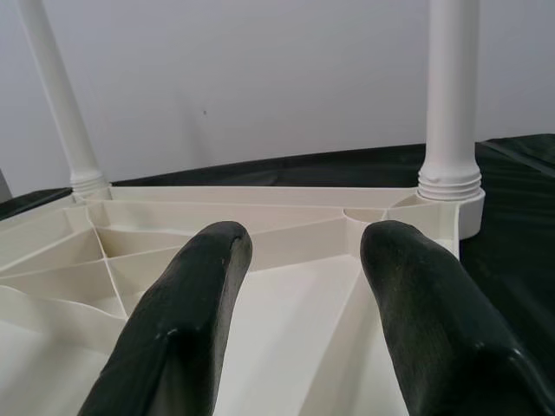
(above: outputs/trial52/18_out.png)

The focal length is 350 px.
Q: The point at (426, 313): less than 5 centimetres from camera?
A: No.
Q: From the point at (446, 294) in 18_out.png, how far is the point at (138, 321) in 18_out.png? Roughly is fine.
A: approx 6 centimetres
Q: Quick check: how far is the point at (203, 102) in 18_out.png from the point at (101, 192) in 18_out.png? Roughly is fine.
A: approx 40 centimetres
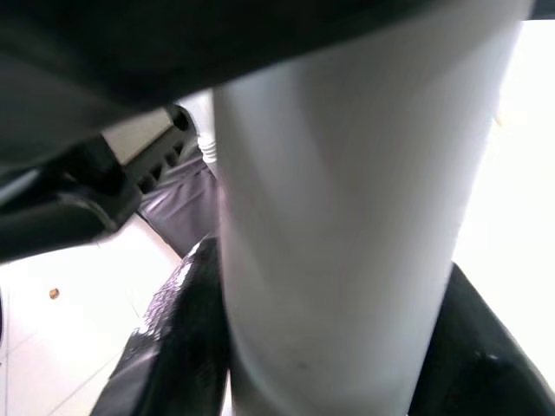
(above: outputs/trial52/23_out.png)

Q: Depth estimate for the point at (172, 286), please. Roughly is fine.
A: Roughly 6 centimetres.
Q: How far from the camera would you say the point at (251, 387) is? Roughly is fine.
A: 6 centimetres or so.
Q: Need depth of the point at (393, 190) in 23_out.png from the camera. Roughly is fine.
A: Around 5 centimetres.
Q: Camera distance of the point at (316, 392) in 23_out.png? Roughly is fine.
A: 6 centimetres from the camera.
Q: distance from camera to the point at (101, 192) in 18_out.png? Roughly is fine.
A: Around 47 centimetres.
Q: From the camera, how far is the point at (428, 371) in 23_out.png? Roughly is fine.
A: Somewhere near 6 centimetres.
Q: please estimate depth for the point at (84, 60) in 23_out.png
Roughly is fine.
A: Roughly 5 centimetres from the viewpoint.
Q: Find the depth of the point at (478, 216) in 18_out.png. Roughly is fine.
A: Approximately 28 centimetres.
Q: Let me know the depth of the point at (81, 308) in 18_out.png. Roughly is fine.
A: About 21 centimetres from the camera.
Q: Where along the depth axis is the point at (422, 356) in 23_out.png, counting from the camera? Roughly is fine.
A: Somewhere near 6 centimetres.
